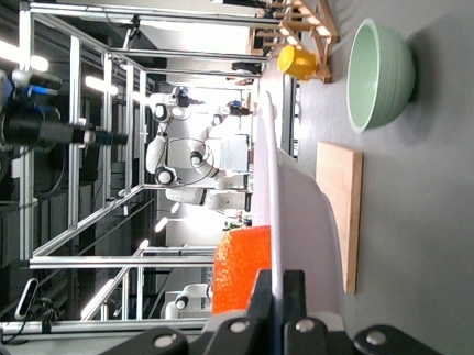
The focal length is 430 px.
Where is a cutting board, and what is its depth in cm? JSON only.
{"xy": [338, 166], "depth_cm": 80.3}
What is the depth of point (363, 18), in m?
0.725
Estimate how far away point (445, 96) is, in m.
0.424
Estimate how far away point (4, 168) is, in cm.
77.8
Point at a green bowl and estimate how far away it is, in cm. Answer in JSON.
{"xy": [382, 67], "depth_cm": 45.7}
